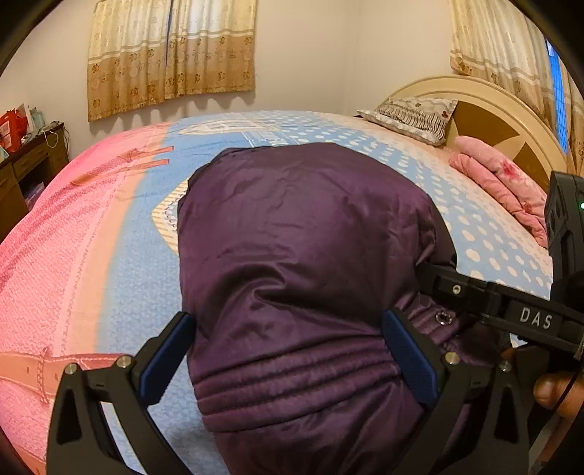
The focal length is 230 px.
- pixel of the patterned pillow: <412, 115>
